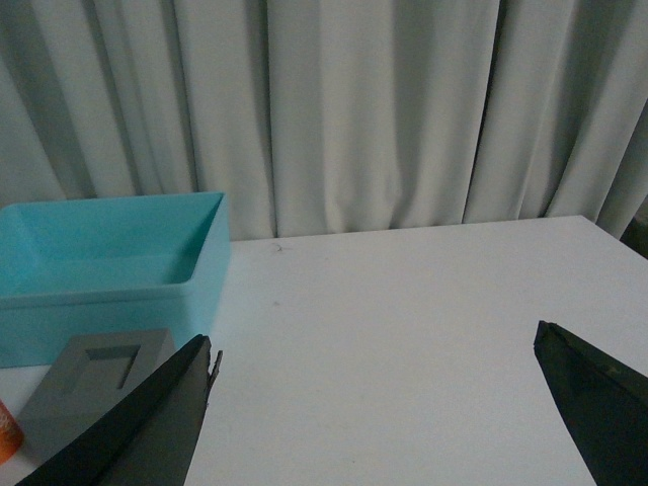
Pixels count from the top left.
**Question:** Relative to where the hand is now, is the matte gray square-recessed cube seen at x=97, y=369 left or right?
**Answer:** Looks like left.

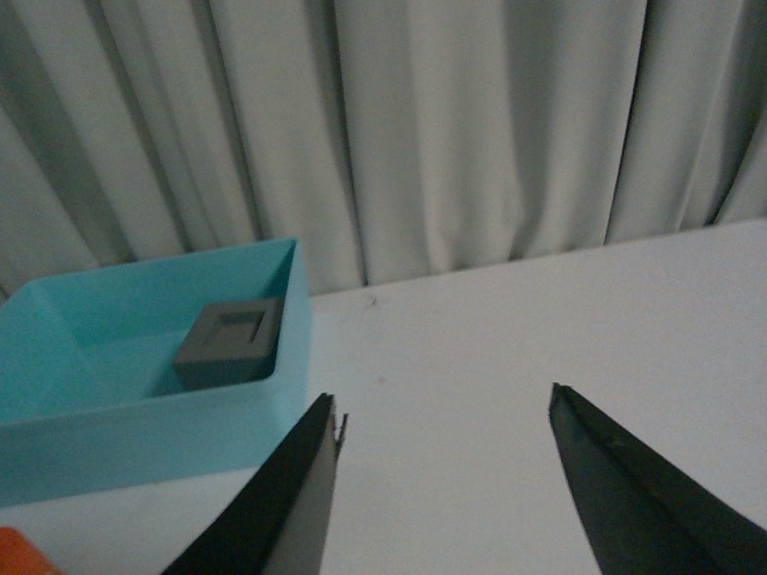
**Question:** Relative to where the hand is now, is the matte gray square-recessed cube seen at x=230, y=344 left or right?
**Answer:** Looks like left.

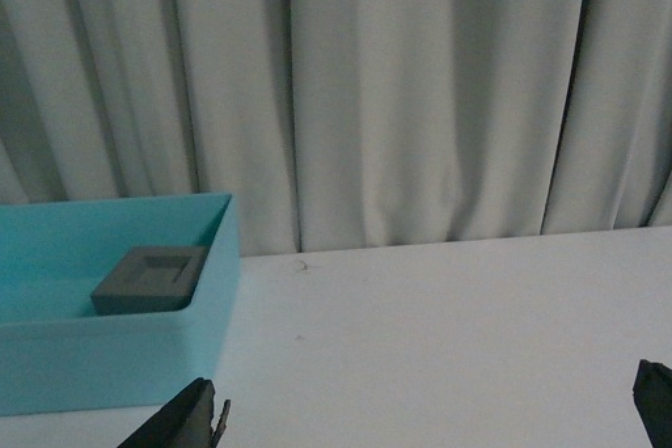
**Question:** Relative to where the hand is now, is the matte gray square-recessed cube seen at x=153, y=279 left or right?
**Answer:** Looks like left.

